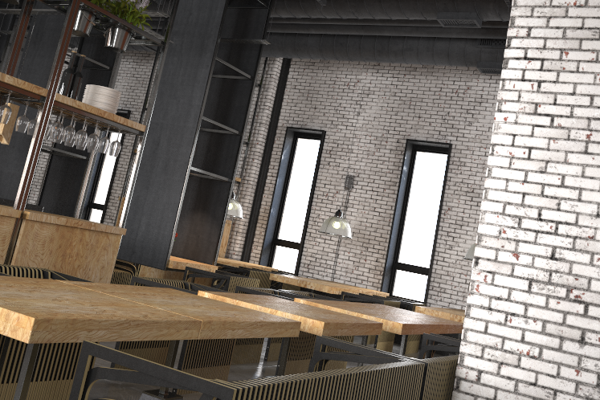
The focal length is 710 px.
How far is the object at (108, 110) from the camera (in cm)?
676.4
